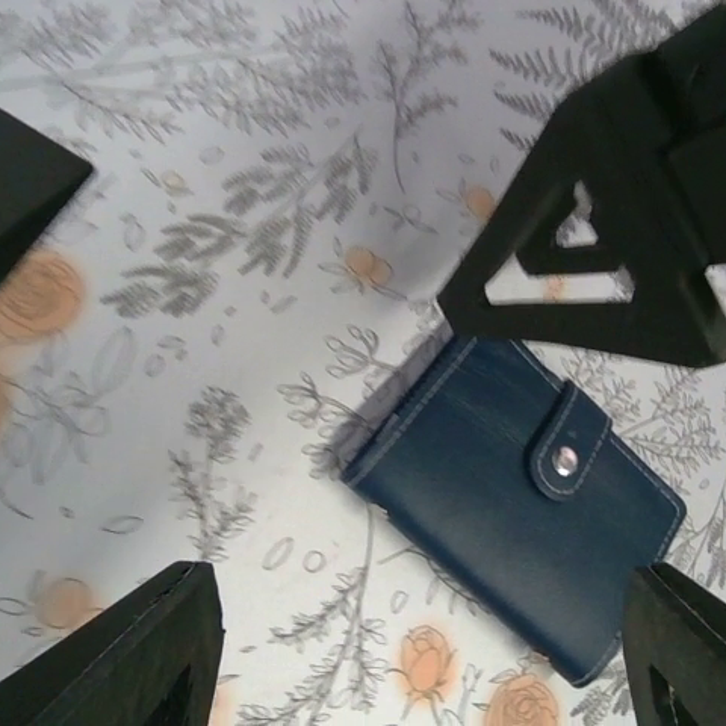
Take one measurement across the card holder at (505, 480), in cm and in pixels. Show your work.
Actual size ≈ 7.7 cm
Edges: (458, 581), (605, 416)
Size in the image = √((605 - 458)² + (581 - 416)²) = 221 px
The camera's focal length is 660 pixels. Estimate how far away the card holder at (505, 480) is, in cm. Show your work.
Depth = focal length · actual size / size in the image = 660 · 7.7 / 221 = 23.0 cm
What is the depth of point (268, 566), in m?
0.197
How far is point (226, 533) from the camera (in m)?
0.195
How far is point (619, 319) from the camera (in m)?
0.154
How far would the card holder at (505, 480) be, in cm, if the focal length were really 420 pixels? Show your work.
Depth = focal length · actual size / size in the image = 420 · 7.7 / 221 = 14.6 cm
